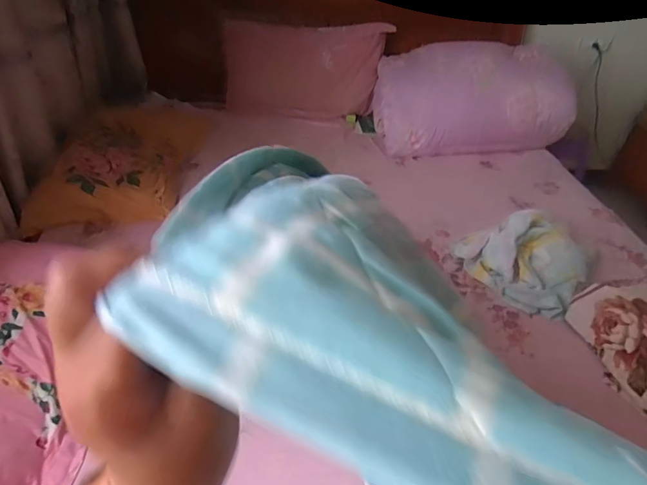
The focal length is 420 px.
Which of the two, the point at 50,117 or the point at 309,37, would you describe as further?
the point at 309,37

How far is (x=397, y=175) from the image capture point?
1512 mm

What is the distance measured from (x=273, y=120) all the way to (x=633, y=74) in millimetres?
1849

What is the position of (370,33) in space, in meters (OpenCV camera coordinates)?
(0.187, -0.835, 1.676)

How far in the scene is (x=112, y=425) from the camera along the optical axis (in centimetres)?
14.7

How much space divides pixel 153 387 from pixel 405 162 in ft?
4.84

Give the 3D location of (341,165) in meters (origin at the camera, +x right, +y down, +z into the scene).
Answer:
(0.062, -0.269, 1.467)

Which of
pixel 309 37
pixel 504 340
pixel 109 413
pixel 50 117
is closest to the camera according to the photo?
pixel 109 413

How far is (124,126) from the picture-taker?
1400mm

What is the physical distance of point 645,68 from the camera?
2.09m

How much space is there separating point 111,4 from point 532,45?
64.03 inches

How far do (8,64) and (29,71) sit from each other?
0.11m

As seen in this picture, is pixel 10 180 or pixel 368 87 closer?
pixel 10 180

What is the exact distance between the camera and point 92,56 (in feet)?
4.79

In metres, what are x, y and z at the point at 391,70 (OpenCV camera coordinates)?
(0.255, -0.644, 1.574)

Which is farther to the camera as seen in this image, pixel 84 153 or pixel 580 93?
pixel 580 93

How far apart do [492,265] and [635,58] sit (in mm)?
1819

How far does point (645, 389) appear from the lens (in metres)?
0.83

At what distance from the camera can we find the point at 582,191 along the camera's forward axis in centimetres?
142.0

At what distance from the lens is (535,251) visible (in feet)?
3.56

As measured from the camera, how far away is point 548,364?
89.3cm

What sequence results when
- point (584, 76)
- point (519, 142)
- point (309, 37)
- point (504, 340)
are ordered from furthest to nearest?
point (584, 76) → point (309, 37) → point (519, 142) → point (504, 340)

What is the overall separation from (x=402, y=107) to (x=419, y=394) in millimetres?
1490
